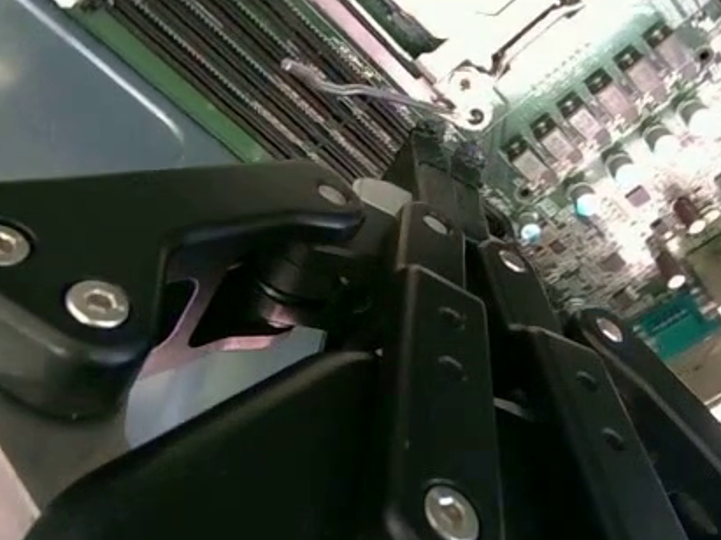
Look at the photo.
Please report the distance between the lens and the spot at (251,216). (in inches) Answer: It's roughly 3.9 in from the lens.
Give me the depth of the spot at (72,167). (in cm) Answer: Roughly 21.1 cm from the viewpoint.
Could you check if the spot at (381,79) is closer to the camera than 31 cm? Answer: yes
